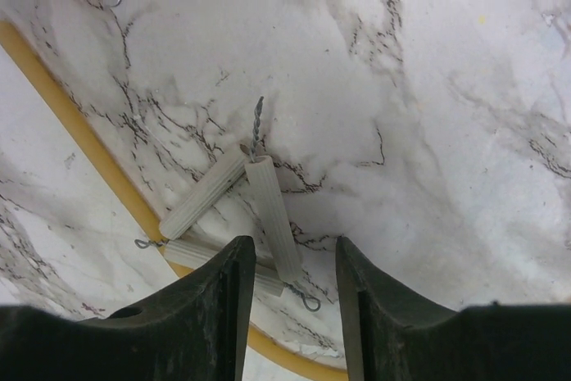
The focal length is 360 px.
Prompt: Relative to the tubing near <97, 156>, is the pale ribbed tubes near <273, 209> on the left or the right in the image?
Response: right

Prompt: Picture the gripper moving 0.018 metres forward the way it points: would its fingertips end up past the tubing near <97, 156>?
Response: nope

